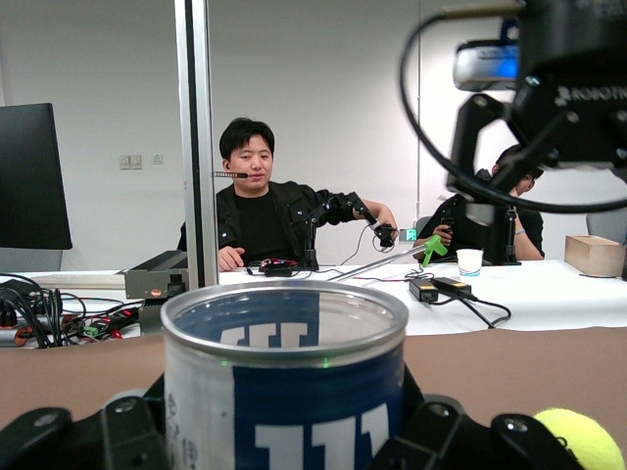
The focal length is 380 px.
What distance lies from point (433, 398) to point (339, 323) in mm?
41

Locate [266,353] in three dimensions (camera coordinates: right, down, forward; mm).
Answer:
(-12, 27, 91)

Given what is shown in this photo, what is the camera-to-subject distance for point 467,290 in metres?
0.893

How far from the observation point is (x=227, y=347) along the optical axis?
92 millimetres

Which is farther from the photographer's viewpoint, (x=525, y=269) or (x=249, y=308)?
(x=525, y=269)

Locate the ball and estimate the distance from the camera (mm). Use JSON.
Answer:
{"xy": [580, 440], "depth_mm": 286}

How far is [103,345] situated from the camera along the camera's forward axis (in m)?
0.612

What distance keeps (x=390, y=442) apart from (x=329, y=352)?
0.025 metres

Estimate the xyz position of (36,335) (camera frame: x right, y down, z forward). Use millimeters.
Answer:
(-471, 162, 633)

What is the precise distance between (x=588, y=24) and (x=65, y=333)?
2.631ft

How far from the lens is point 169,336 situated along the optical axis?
0.102 m

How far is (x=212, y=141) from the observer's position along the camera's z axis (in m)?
0.564

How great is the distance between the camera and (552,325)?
2.343 ft

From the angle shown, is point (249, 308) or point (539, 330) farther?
point (539, 330)

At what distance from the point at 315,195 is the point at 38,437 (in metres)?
1.535

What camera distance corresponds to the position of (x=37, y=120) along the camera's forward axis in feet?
2.600

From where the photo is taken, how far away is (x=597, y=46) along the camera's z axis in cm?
22.2

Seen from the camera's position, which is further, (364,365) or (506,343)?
(506,343)
